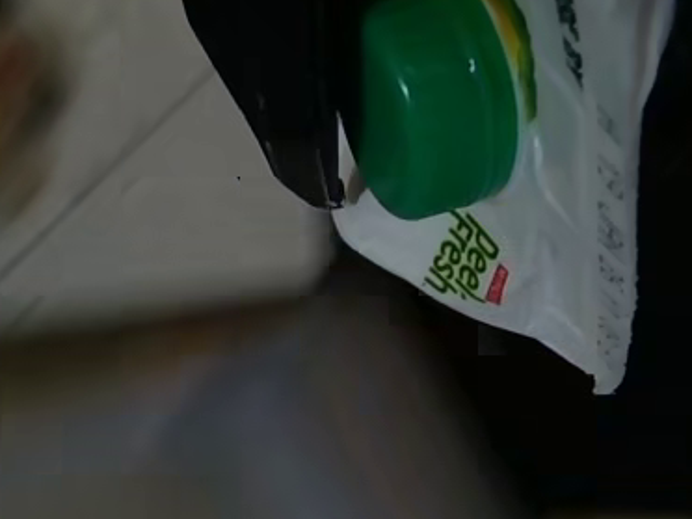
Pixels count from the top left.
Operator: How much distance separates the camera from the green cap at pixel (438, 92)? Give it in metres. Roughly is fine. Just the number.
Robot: 0.07
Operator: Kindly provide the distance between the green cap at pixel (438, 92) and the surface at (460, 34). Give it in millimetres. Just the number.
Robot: 6
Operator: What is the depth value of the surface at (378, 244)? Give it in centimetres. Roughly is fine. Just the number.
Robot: 12
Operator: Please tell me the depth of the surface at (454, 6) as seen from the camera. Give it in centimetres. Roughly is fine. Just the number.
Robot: 7
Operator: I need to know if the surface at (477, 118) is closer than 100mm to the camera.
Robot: Yes
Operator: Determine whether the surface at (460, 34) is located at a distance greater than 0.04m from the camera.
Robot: Yes
